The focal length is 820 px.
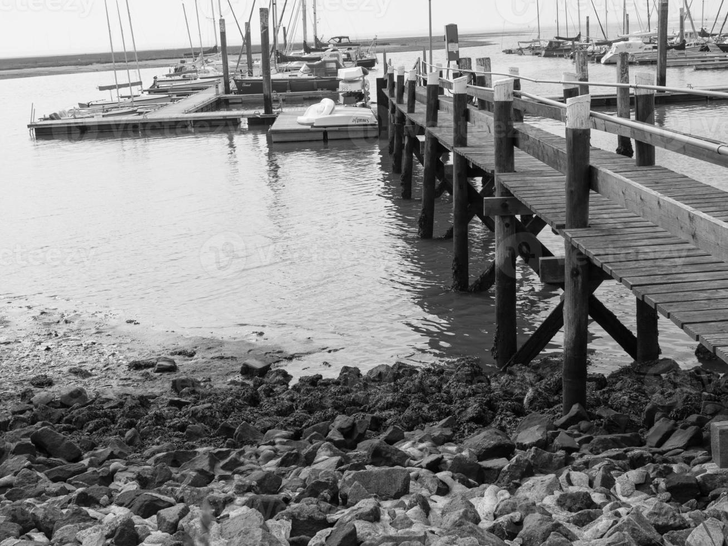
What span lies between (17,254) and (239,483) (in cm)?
1117

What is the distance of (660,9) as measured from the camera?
101 feet

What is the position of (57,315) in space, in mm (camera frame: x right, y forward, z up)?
(-4091, 10953, -561)

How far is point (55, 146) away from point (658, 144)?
29.6m

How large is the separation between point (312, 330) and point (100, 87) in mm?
37901

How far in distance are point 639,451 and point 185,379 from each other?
4488mm

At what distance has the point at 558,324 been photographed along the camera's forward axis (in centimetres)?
723

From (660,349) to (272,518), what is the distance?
4.94 meters

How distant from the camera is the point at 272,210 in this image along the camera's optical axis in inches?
687

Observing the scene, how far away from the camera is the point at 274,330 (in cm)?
983

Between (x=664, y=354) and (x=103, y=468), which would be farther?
(x=664, y=354)

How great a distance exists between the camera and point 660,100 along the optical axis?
101 ft

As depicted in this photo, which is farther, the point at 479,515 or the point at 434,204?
the point at 434,204

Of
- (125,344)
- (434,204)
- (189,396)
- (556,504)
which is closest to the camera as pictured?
(556,504)

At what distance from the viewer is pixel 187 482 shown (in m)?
5.23

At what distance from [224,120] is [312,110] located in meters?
6.45

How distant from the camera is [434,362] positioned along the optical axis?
8422 millimetres

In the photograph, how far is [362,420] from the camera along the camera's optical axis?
6324 mm

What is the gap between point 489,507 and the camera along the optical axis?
461 centimetres

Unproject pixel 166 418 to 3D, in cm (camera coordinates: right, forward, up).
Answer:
(-167, 695, -123)

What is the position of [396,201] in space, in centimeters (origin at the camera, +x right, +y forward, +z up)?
(68, 1742, 152)

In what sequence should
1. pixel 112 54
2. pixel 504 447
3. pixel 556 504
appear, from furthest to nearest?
pixel 112 54
pixel 504 447
pixel 556 504

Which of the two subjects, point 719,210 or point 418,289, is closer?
point 719,210
